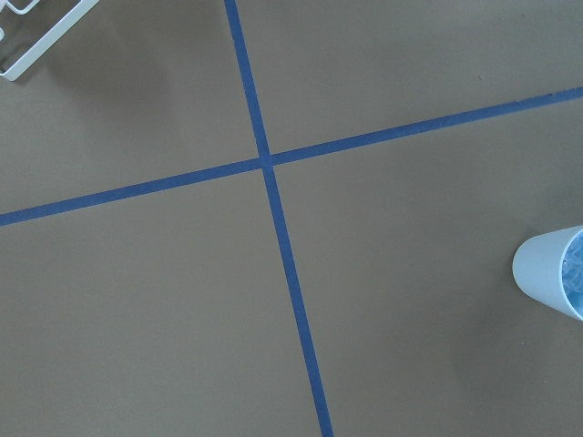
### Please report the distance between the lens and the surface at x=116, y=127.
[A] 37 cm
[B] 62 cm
A

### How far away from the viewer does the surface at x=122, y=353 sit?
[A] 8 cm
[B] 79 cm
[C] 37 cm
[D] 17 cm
C

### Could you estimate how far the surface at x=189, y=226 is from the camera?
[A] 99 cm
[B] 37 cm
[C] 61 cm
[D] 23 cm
B

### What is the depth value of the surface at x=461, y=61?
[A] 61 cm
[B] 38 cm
B

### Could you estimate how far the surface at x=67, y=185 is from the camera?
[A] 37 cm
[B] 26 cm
A

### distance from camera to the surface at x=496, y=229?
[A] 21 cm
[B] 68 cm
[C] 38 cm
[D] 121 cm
C

